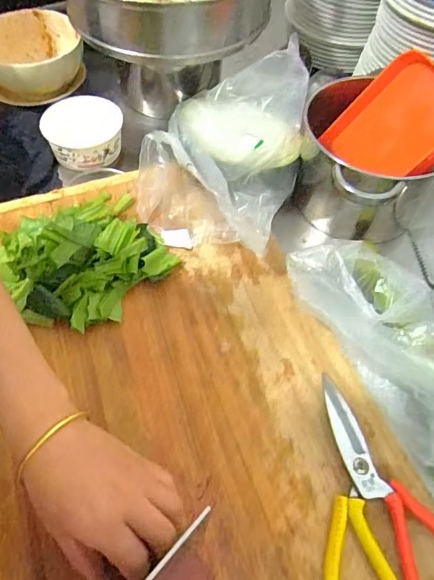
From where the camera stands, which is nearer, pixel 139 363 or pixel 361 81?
pixel 139 363

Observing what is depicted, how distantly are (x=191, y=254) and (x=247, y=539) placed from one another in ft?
0.917

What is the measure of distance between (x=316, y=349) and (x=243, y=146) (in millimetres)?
271

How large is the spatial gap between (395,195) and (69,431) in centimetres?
36.4

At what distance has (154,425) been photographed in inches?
16.65

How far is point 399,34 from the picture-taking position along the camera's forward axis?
0.567m

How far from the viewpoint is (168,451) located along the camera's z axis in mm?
410

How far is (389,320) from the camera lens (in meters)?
0.426

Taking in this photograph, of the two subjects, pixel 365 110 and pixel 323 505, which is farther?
pixel 365 110

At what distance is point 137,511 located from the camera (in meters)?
0.299

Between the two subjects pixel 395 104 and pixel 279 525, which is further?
pixel 395 104

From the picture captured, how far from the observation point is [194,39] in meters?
0.554

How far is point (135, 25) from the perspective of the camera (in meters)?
0.506

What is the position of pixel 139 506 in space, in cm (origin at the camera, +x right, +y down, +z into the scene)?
(-5.0, 13.7, 30.0)

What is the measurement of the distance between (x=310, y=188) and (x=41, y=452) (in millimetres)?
438

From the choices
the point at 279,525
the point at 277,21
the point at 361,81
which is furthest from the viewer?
the point at 277,21

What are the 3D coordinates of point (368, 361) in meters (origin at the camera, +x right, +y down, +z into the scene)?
(0.142, 0.067, 0.443)

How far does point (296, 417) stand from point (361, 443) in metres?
0.058

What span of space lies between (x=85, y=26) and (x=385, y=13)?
377 millimetres

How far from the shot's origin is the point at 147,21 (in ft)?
1.617

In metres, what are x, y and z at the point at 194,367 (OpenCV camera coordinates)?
(-0.022, 0.075, 0.454)

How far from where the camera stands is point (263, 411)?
1.419 feet

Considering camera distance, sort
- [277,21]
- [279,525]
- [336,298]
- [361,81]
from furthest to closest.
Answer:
[277,21]
[361,81]
[336,298]
[279,525]
